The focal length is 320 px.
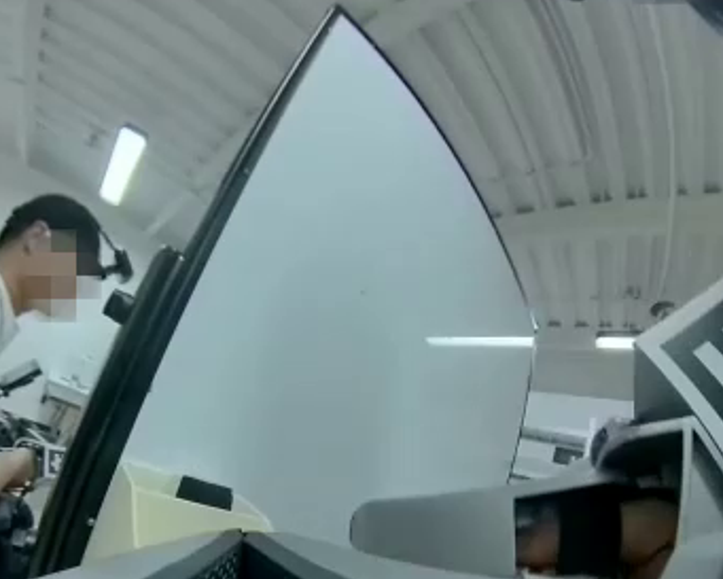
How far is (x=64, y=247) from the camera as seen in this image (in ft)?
1.66

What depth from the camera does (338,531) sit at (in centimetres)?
40.3

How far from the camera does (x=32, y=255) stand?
1.483 ft

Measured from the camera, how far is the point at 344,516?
1.367 ft

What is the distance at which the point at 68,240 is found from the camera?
1.687 feet
